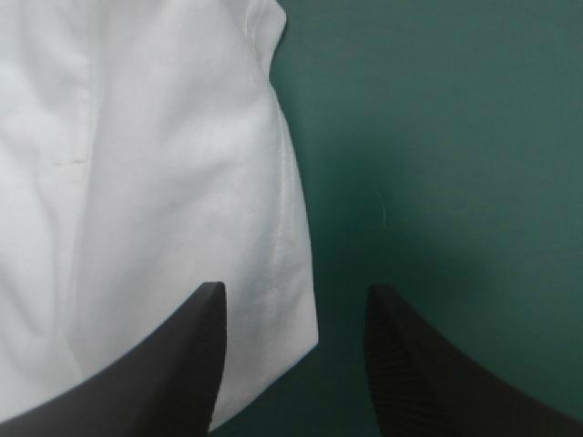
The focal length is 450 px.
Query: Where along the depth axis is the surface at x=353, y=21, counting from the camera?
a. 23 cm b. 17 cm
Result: b. 17 cm
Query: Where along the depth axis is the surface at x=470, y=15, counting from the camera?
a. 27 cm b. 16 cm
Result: b. 16 cm
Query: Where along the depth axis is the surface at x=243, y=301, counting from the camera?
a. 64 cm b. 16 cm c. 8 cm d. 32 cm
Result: b. 16 cm
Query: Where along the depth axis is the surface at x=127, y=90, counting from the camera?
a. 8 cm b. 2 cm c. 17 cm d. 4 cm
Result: c. 17 cm
